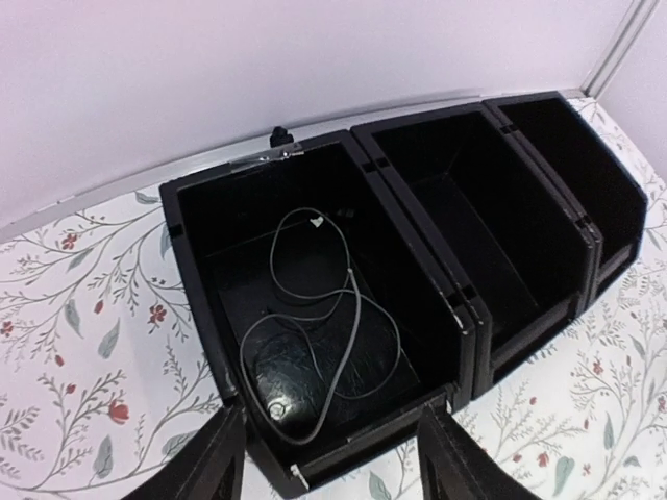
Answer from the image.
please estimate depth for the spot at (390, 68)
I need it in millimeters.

321

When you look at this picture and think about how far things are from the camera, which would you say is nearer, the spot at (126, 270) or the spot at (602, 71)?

spot at (126, 270)

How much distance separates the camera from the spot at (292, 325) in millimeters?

228

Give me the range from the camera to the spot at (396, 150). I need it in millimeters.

241

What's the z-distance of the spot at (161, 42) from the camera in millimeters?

208

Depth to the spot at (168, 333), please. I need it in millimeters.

218

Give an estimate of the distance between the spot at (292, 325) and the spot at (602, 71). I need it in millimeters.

645

